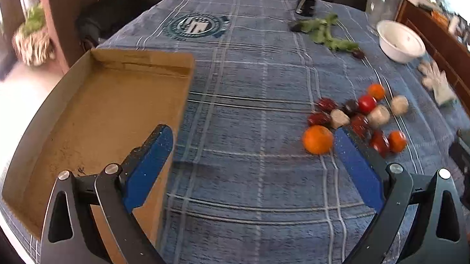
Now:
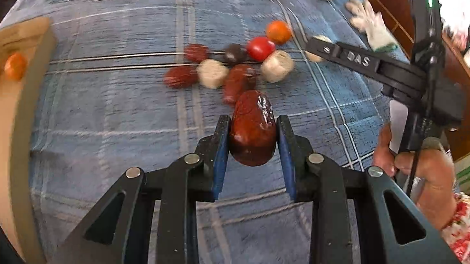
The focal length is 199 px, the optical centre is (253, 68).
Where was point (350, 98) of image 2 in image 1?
[422, 141]
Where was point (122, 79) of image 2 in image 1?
[271, 117]
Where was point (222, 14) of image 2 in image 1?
[336, 75]
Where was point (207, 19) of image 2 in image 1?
[327, 79]
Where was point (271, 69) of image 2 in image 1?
[376, 118]
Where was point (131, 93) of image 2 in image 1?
[281, 128]
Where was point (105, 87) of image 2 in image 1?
[257, 121]
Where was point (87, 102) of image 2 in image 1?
[241, 130]
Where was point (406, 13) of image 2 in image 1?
[465, 68]
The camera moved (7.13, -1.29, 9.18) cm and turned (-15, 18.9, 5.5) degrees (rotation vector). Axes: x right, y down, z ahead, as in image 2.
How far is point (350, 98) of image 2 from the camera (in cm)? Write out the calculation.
In image 1: (422, 141)
Lens distortion: too large to triangulate
Depth ≈ 23.3 cm
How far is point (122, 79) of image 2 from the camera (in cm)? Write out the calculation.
In image 1: (271, 117)
Lens distortion: too large to triangulate
Depth ≈ 16.6 cm
